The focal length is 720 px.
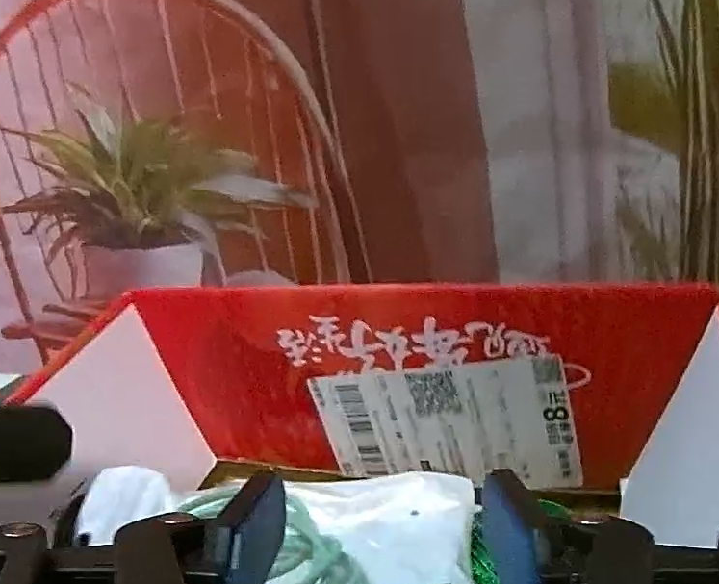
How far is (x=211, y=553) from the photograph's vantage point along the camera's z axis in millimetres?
92

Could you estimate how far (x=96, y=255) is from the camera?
27.02 inches

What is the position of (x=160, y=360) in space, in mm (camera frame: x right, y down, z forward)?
(-115, 39, 403)

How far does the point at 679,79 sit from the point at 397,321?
278 mm

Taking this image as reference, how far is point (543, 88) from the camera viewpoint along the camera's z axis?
48.2cm

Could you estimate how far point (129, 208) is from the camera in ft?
2.114

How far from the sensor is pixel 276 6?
20.08 inches

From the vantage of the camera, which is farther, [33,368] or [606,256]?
[33,368]

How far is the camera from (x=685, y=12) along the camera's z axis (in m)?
0.421

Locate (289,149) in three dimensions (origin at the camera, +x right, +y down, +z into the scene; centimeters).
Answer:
(-5.6, -11.4, 56.6)

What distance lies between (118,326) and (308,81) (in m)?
0.252

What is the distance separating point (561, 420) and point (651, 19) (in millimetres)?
284

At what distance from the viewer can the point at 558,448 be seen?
1.107 feet

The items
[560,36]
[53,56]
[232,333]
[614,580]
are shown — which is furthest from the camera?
[53,56]

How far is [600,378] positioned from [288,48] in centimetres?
34.8

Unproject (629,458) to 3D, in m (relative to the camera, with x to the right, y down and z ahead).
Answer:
(0.131, 0.081, 0.327)

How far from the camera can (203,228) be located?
629 millimetres

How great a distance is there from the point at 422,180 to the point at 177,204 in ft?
0.737

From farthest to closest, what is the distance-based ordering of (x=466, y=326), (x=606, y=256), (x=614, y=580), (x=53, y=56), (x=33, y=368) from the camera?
1. (x=33, y=368)
2. (x=53, y=56)
3. (x=606, y=256)
4. (x=466, y=326)
5. (x=614, y=580)

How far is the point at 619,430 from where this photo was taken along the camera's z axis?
0.321 m

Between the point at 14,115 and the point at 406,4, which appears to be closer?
the point at 406,4

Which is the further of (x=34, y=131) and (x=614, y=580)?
(x=34, y=131)

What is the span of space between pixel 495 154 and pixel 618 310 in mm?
246
